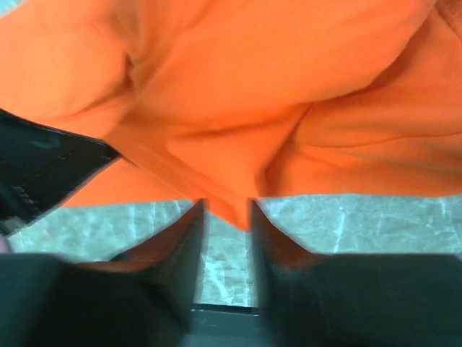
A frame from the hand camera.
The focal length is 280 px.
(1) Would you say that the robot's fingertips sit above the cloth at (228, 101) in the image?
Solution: no
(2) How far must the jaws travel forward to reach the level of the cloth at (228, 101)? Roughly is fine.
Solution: 3 in
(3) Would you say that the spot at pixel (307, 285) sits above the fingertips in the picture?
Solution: no
